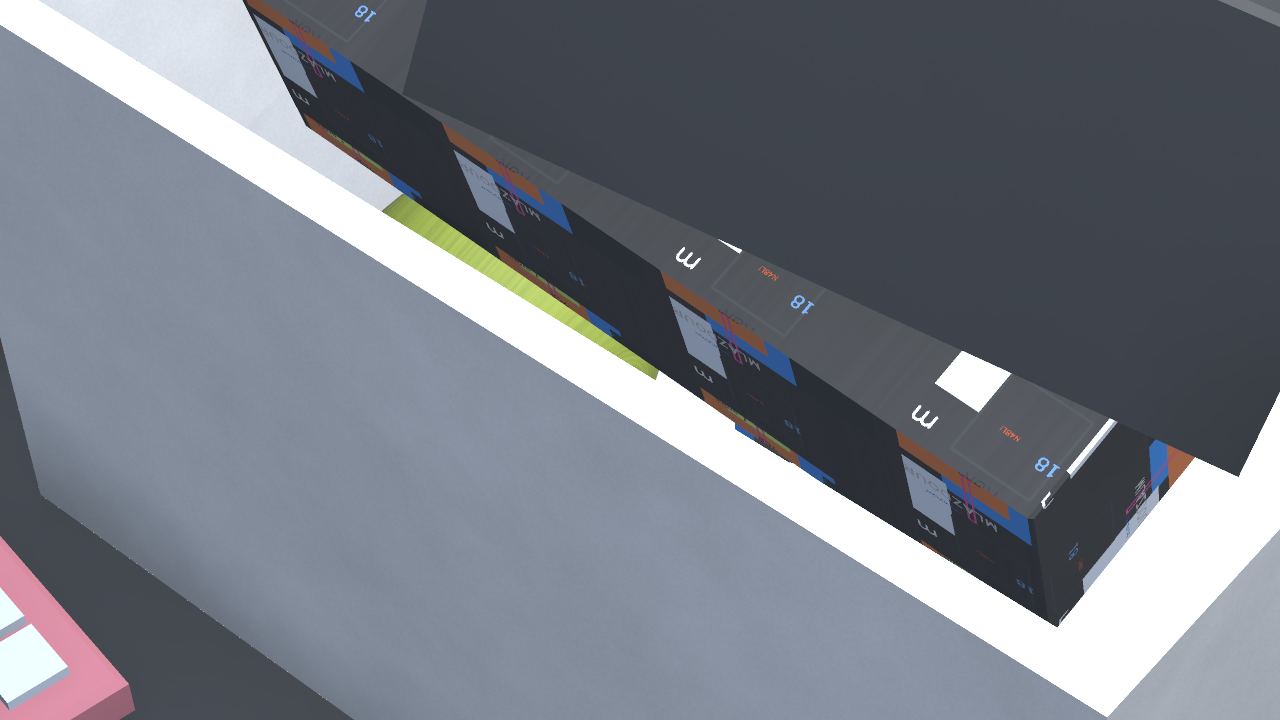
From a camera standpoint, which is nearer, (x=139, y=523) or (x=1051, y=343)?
(x=1051, y=343)

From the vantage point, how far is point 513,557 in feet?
2.088

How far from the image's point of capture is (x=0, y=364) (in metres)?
0.818

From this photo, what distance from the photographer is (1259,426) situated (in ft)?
1.953

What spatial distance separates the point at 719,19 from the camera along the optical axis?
0.596 meters

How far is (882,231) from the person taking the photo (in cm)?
60.5

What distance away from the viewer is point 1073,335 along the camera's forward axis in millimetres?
601

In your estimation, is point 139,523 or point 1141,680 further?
point 139,523

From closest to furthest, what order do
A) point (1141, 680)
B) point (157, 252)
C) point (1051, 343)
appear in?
point (1141, 680) < point (1051, 343) < point (157, 252)

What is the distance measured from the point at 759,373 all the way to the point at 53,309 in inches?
6.61

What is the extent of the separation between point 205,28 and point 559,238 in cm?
11.3

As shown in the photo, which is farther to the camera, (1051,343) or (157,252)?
(157,252)

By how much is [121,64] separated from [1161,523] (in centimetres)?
27.9

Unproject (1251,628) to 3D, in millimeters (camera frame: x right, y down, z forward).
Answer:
(108, 47, 568)

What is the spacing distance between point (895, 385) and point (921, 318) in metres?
0.019

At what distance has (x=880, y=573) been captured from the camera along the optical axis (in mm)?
548

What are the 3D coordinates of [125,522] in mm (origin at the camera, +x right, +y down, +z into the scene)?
(-122, 39, 762)

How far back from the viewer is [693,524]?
22.85 inches

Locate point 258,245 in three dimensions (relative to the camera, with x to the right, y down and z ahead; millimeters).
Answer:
(-75, -22, 630)

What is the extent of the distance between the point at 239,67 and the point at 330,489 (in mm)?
126

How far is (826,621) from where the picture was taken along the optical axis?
569 mm

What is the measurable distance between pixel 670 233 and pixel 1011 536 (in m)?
0.092

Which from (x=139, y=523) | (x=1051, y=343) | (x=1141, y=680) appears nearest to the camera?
(x=1141, y=680)
